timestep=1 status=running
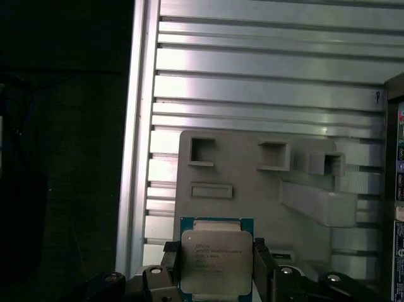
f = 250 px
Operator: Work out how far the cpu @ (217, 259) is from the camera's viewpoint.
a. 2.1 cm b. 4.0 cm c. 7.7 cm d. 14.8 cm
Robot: d
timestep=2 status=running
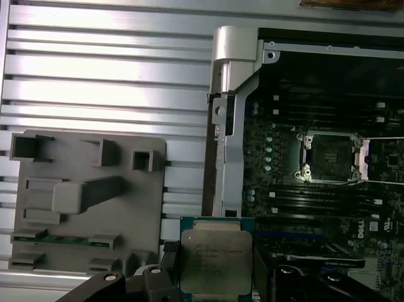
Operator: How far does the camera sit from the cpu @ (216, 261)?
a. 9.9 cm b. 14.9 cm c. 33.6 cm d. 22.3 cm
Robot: b
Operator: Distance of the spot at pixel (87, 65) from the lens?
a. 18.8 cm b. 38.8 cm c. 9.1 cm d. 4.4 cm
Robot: b
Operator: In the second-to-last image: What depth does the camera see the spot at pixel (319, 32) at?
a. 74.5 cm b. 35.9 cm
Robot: b
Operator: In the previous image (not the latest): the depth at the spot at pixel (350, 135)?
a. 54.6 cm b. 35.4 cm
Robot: b
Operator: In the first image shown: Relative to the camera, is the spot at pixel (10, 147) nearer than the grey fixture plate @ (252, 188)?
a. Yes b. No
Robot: b
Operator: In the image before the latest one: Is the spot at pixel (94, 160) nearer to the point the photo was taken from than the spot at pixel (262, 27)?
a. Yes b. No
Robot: b
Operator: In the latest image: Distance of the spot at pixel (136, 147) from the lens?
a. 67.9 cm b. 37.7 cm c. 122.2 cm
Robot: b
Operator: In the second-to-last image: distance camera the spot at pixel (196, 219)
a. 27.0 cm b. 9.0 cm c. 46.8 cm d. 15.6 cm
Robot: d
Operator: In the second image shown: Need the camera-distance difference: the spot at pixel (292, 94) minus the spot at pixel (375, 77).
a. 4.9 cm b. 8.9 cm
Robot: b
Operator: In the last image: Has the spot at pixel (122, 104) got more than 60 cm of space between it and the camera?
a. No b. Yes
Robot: a
